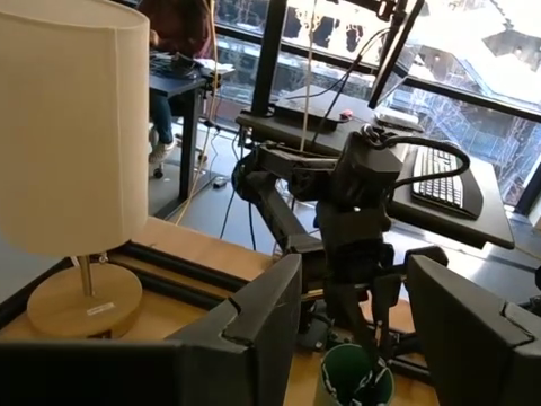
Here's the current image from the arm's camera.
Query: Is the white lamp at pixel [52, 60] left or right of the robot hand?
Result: left
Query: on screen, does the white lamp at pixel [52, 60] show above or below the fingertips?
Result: above
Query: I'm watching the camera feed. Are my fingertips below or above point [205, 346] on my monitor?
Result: above
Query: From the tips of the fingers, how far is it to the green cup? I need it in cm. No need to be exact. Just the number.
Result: 37
